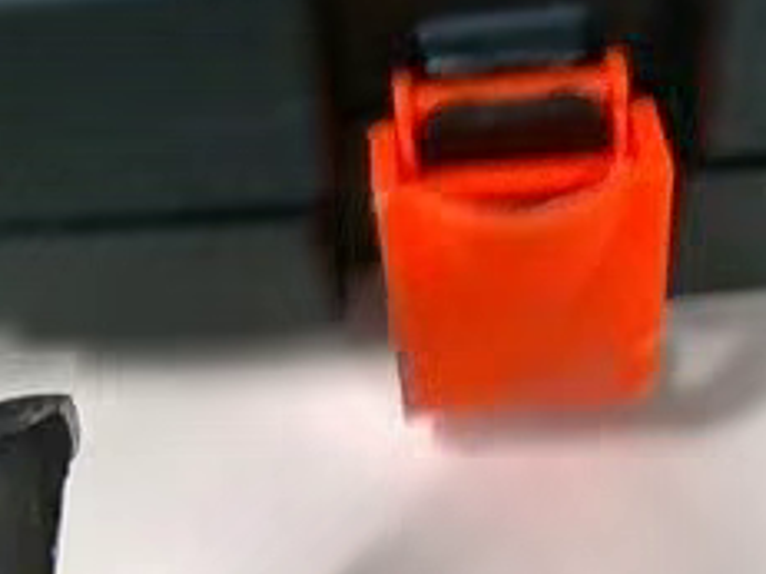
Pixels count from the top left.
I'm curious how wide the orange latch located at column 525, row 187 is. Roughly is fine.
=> 0.03 m
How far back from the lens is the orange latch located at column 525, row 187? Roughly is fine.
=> 0.12 m
